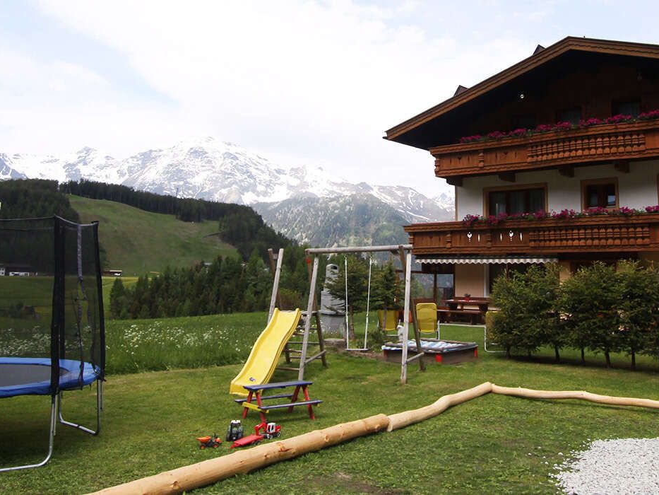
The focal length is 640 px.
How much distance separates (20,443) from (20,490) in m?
1.93

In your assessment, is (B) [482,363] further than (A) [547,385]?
Yes

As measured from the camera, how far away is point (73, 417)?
856 centimetres

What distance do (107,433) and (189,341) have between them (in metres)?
8.71

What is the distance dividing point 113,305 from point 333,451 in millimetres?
69466

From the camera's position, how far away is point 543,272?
14887 millimetres

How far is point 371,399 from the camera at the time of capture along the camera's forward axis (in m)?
9.74

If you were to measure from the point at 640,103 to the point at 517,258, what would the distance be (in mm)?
7002

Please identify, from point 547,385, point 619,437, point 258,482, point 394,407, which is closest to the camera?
point 258,482

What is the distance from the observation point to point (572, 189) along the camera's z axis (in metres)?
23.4

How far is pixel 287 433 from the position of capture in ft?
24.6

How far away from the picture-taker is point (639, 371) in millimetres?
12280

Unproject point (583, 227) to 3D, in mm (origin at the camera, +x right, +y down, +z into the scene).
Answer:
(8627, -675, 21081)

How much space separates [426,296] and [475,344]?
59.6ft

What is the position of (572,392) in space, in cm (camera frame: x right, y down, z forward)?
(367, 219, 940)

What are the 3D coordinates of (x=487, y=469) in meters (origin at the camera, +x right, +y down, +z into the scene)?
(1.45, 2.03, 5.76)

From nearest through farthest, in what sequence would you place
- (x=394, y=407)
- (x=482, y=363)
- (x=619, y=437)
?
(x=619, y=437), (x=394, y=407), (x=482, y=363)

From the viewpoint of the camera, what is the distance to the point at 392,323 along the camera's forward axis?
20.4 m

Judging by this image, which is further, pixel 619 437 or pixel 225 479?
pixel 619 437

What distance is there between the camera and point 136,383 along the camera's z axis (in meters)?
11.4

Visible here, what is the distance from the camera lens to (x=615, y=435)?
7158mm

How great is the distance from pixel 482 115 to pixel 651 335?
1611cm

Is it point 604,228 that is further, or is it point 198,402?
point 604,228
